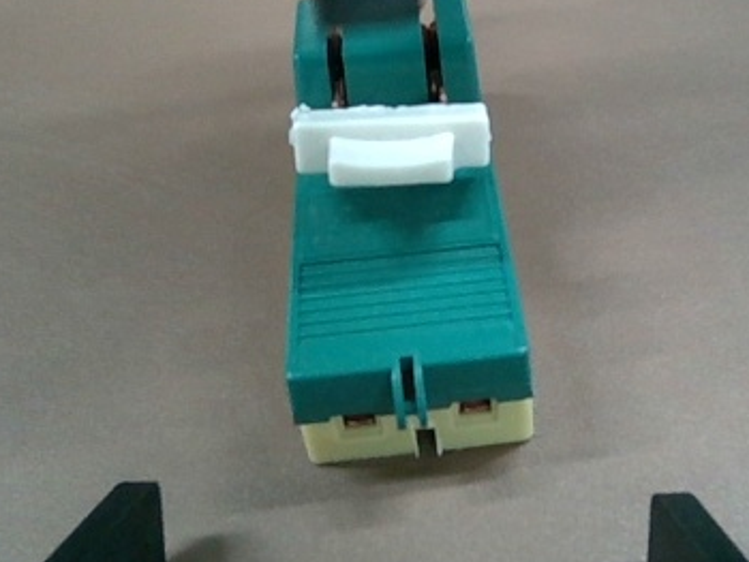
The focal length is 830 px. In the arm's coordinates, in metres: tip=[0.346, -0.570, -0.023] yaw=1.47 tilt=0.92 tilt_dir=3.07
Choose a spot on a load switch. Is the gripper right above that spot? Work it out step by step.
Load switch: pixel (403, 306)
Where the gripper would land: (410, 531)
Error right in the picture ≈ 0.002 m
Error up in the picture ≈ 0.022 m
Picture right, in the arm's axes = (cos(yaw), sin(yaw)) = (cos(1.47), sin(1.47)) = (0.101, 0.995)
Picture up, in the arm's axes = (-sin(yaw), cos(yaw)) = (-0.995, 0.101)
Move = error right × picture right + error up × picture up = 0.002 × (0.101, 0.995) + 0.022 × (-0.995, 0.101) = (-0.022, 0.004) m
Goal = tip + move = (0.346, -0.570) + (-0.022, 0.004) = (0.324, -0.566) m
Length of the move = √((-0.022)² + 0.004²) = 0.022 m
Lined up (within 0.02 m)? 0.022 ≥ 0.02, so no
